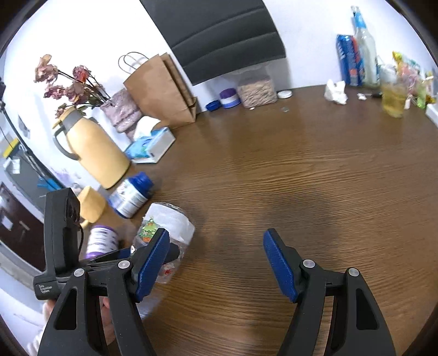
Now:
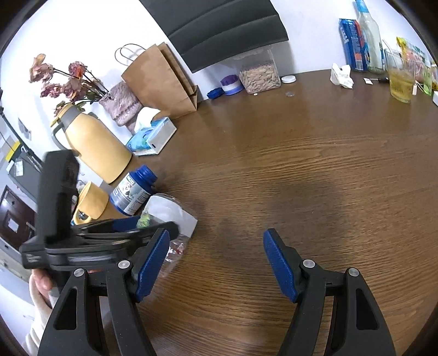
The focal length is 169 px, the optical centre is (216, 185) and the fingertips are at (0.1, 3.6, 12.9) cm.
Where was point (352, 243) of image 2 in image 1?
[336, 250]
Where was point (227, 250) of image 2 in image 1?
[221, 255]
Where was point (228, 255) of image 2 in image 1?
[223, 260]
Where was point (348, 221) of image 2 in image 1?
[333, 230]
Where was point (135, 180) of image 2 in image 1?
[134, 186]
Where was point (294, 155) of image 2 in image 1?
[286, 169]
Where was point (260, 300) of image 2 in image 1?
[251, 301]
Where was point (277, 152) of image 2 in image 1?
[271, 165]
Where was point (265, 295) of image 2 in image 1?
[257, 297]
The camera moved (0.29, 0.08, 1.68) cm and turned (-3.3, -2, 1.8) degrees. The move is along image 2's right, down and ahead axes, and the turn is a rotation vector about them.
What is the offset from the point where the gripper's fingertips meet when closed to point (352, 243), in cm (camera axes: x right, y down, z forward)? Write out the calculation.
Same point in image 1: (336, 250)
Lens distortion: too large to triangulate
Depth by eye ~ 11.8 cm
Right of the camera ~ 13.3 cm
Down from the camera ~ 5.6 cm
Offset = (right, down, depth) - fingertips = (13.3, 5.6, 11.8) - (0.1, 3.6, 12.9) = (13.2, 2.0, -1.1) cm
Between the fingers? no
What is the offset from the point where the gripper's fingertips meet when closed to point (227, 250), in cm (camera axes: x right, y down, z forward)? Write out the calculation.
Same point in image 1: (221, 255)
Lens distortion: small
Corrected for the turn = (221, 255) rotated by (3.3, 2, -1.8) degrees = (229, 244)
Parallax in y = 244 - 250 = -6 px, too small to triangulate
Depth by eye ~ 18.4 cm
Right of the camera ~ 1.3 cm
Down from the camera ~ 7.4 cm
Offset = (right, down, depth) - fingertips = (1.3, 7.4, 18.4) - (0.1, 3.6, 12.9) = (1.2, 3.8, 5.5) cm
Between the fingers? no
